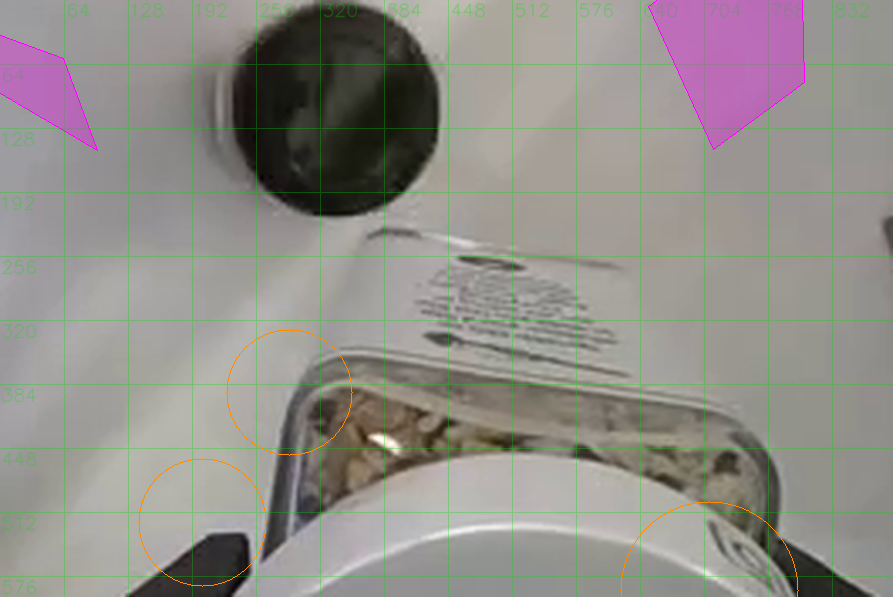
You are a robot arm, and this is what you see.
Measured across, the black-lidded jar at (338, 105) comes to 4 cm.
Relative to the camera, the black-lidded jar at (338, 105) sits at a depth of 23 cm.
